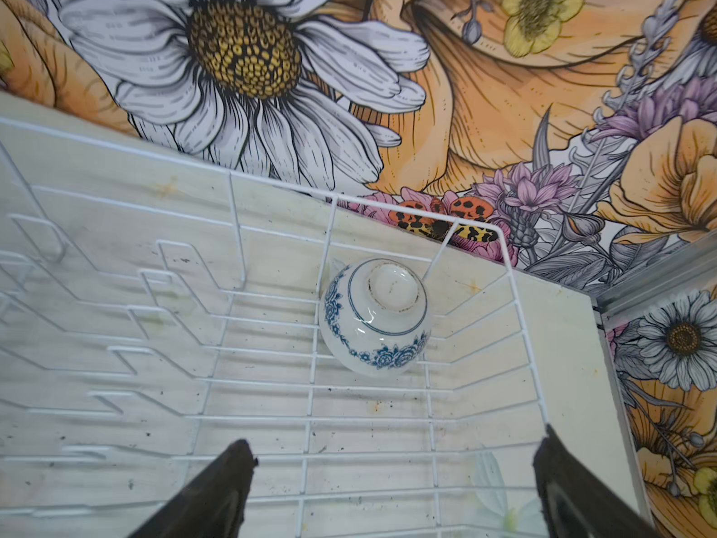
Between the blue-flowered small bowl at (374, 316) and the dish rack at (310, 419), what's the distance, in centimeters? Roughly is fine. ~11 centimeters.
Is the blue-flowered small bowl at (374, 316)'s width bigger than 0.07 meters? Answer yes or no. Yes.
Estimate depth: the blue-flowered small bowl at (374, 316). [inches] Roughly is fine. ~10 inches.
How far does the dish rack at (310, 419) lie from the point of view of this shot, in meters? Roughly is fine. ~0.27 meters.
